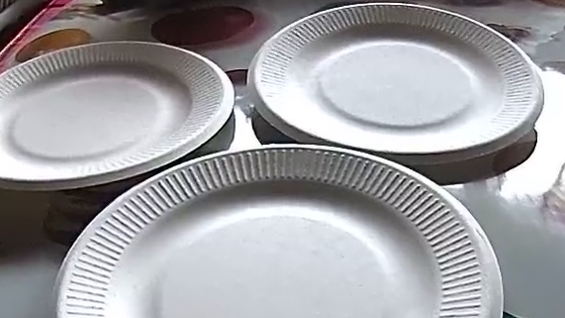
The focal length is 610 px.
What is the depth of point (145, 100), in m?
0.360
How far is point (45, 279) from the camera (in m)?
0.253
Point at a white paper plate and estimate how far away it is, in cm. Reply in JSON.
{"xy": [275, 313], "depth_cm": 23.5}
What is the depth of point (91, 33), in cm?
46.0
